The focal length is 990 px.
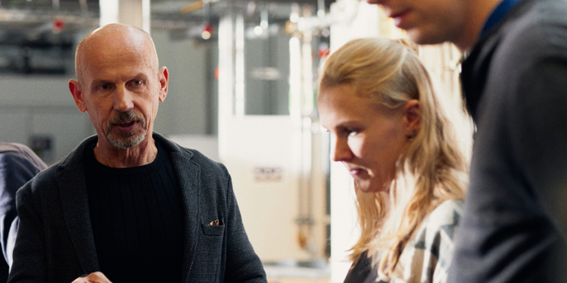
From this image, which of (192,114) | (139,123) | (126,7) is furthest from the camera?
(192,114)

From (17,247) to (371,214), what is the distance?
0.82 meters

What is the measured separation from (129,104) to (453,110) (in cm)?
77

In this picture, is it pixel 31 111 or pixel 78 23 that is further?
pixel 31 111

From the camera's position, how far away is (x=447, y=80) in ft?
11.4

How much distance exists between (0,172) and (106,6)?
15.8 ft

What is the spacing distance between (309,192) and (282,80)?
3.18 m

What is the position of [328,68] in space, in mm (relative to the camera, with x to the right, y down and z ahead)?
(65, -106, 1442)

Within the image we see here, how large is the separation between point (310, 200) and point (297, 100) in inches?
32.5

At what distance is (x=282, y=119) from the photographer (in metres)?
8.03

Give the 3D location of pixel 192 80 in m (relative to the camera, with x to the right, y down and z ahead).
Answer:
(-1.09, -0.73, 11.87)

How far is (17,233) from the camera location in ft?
6.66

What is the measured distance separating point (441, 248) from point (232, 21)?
7.84 metres

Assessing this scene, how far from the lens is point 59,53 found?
13.1 metres

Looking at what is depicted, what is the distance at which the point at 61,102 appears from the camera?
12.5 meters

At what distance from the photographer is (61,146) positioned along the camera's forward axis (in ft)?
40.8

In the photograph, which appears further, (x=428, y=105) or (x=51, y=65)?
(x=51, y=65)

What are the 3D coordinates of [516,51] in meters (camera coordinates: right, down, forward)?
(0.18, -0.07, 0.78)

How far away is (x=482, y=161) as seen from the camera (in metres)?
0.79

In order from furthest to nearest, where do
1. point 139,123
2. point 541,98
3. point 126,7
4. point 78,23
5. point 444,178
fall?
point 78,23 → point 126,7 → point 139,123 → point 444,178 → point 541,98

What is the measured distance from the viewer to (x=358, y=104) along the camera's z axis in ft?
4.59

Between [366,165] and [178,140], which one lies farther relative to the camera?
[178,140]

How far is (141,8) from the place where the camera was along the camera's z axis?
6.99 m
